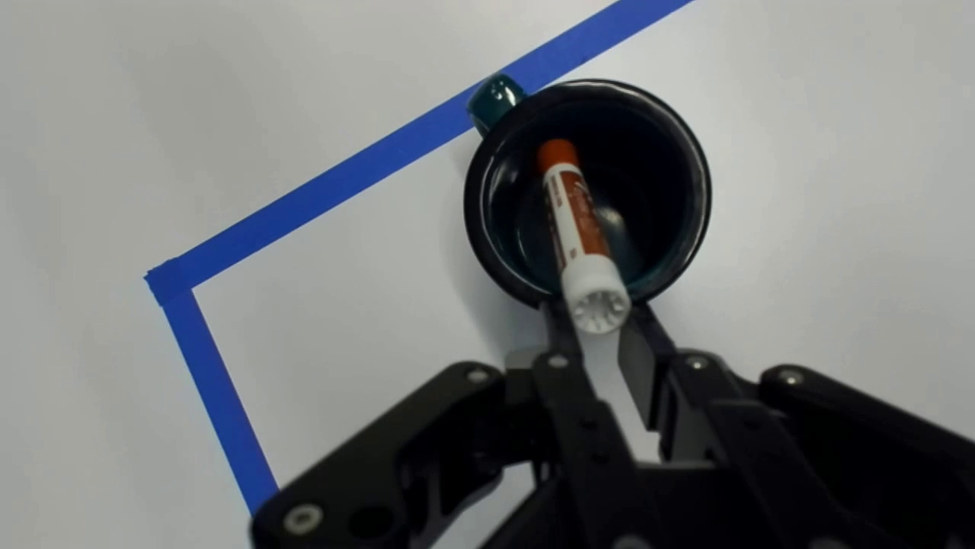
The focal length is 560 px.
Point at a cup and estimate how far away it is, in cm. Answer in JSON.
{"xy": [641, 155], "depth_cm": 26.3}
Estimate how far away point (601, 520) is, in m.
0.07
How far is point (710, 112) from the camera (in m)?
0.32
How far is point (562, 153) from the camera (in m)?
0.24
